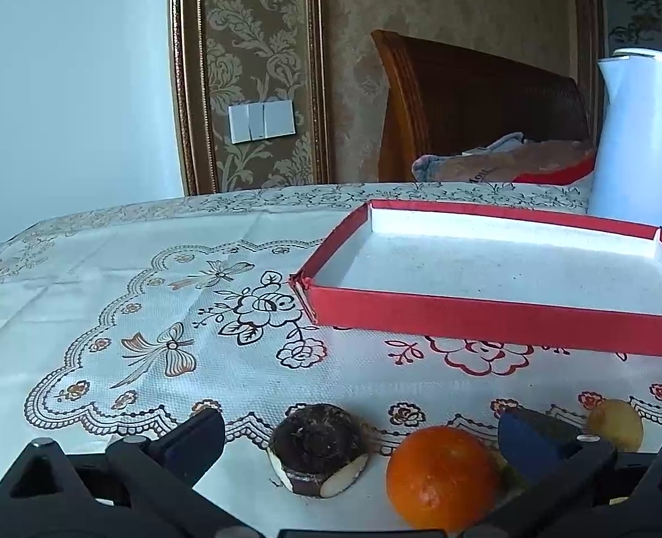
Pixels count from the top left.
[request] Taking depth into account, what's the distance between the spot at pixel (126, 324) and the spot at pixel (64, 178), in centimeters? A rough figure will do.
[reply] 69 cm
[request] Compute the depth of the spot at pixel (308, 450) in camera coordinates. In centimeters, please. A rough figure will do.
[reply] 16 cm
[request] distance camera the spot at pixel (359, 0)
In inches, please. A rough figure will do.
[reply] 43 in
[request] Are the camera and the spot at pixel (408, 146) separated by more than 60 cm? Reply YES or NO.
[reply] YES
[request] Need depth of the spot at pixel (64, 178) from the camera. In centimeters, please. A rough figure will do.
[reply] 78 cm
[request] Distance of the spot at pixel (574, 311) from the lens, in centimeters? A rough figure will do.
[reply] 22 cm
